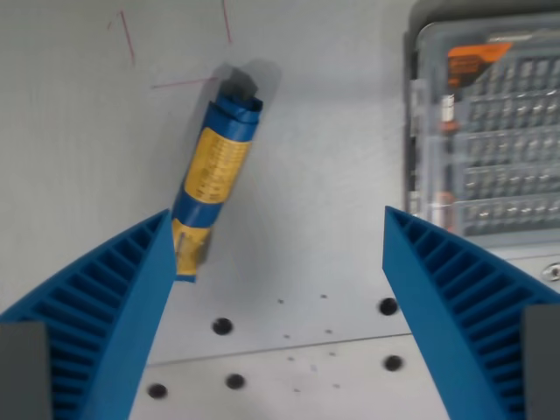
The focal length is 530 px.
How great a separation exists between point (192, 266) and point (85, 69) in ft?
0.507

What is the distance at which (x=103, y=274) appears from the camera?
0.391ft

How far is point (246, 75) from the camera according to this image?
0.357m

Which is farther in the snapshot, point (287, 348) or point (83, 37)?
point (287, 348)

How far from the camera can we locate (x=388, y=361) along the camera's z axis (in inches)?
18.58

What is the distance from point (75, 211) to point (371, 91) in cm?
23.4

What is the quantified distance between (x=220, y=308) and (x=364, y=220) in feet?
0.465

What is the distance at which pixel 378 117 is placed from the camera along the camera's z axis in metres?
0.371

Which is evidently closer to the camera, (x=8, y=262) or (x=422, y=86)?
(x=422, y=86)

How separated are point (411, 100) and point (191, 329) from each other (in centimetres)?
25.8

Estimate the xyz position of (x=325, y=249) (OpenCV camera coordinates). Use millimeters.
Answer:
(34, 27, 419)

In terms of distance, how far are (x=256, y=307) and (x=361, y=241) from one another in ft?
0.344

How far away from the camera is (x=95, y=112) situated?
36.6cm

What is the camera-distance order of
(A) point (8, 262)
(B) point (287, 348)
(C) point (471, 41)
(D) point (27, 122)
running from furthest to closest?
1. (B) point (287, 348)
2. (A) point (8, 262)
3. (D) point (27, 122)
4. (C) point (471, 41)

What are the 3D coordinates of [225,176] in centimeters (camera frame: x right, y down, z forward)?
(-3.8, -2.6, 35.4)

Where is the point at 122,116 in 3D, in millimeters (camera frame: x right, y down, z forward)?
(-110, -68, 368)

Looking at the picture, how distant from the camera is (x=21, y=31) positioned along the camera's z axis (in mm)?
341

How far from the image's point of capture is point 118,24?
1.118 feet

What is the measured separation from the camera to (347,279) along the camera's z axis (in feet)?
1.417

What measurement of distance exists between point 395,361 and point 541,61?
0.890ft

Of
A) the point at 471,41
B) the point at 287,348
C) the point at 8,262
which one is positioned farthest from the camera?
the point at 287,348

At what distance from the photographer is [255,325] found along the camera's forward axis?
0.452 meters
